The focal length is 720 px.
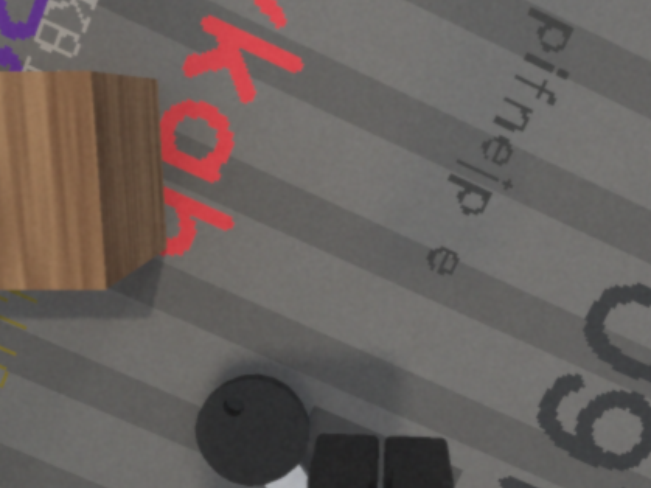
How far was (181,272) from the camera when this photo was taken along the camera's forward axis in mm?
140

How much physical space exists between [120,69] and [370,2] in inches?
1.84

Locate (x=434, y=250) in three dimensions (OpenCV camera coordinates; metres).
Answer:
(0.021, 0.001, 0.135)

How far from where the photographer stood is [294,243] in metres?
0.14

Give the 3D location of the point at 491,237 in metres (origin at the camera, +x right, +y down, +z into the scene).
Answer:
(0.031, -0.001, 0.134)

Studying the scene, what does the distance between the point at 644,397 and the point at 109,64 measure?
119mm

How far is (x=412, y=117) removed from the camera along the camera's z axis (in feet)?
0.43

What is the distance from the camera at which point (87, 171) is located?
0.10m

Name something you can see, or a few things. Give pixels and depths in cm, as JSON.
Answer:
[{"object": "key", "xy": [257, 437], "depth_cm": 14.2}, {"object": "cube", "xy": [19, 179], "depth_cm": 10.6}]

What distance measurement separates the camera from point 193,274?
139 mm

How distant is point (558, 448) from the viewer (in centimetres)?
14.1

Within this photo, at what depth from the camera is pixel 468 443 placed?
142 millimetres

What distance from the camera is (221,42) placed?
0.430ft
